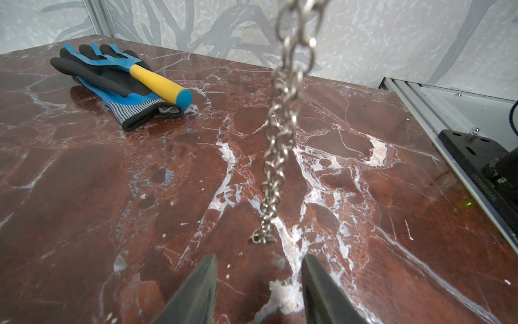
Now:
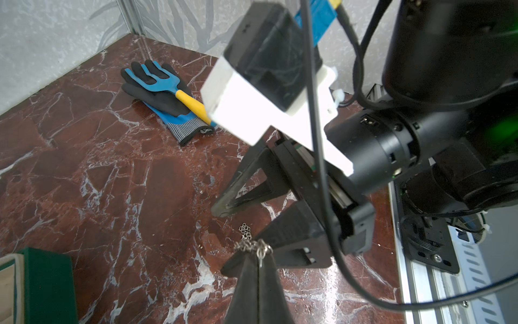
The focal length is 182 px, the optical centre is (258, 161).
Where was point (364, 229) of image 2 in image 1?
moved
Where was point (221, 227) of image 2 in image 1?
[173, 265]
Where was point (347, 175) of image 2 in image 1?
out of view
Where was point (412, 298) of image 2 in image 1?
out of view
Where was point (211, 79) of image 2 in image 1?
moved
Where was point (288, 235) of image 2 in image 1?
moved
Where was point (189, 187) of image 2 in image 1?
[122, 189]
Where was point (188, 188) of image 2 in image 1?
[119, 190]
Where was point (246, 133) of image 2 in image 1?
moved
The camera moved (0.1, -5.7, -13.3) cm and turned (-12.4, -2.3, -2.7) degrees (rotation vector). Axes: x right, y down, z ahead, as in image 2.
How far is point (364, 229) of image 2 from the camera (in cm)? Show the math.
Same point in image 1: it moved, so can't triangulate
Estimated depth ~ 10.6 cm
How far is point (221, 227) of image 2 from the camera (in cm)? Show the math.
Same point in image 1: (173, 265)
Lens distortion: small, but non-square pixels can throw off triangulation
Estimated depth ~ 26.5 cm
